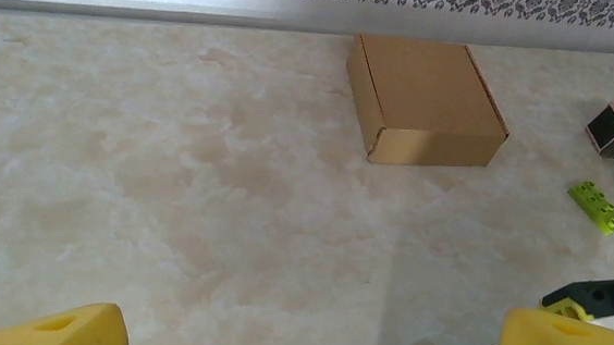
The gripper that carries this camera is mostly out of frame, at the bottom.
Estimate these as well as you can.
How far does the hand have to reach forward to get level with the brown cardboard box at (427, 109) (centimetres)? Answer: 38.2cm
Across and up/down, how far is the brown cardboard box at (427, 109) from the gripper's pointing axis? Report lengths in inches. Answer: Right by 4.9in and down by 2.8in
